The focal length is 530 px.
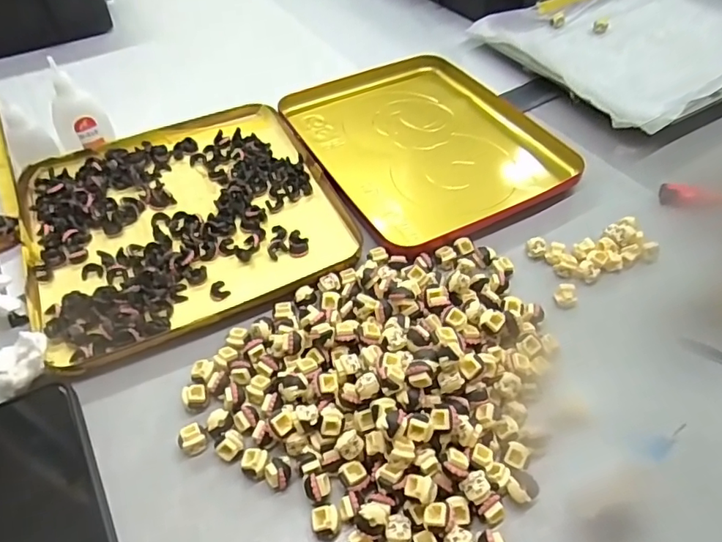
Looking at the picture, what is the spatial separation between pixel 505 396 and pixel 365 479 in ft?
0.33

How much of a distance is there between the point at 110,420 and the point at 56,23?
54.1 cm

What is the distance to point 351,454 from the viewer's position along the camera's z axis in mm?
301

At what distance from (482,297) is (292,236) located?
6.19 inches

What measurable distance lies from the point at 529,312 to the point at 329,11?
0.55 meters

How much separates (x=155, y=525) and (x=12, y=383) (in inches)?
5.30

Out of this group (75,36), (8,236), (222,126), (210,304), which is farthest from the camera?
(75,36)

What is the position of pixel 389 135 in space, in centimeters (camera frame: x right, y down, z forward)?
(2.9, -13.4, 52.9)

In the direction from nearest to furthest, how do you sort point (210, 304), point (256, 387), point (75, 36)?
point (256, 387) → point (210, 304) → point (75, 36)

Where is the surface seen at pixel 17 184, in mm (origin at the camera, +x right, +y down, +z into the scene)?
(-306, -77, 474)

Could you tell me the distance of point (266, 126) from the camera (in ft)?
1.74

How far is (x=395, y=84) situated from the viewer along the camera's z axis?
0.58m

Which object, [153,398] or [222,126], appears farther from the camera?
[222,126]

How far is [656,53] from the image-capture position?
61.2 cm

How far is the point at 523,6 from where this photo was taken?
67.0cm

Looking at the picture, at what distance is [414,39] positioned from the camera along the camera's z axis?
66.6 centimetres

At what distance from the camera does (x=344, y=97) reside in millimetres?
570

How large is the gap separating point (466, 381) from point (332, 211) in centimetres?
19.3

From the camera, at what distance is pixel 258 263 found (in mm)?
417

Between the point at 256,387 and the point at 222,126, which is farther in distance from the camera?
the point at 222,126

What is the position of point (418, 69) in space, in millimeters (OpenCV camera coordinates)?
(64, -225, 596)

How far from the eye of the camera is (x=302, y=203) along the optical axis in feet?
1.51

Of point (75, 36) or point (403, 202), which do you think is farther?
point (75, 36)
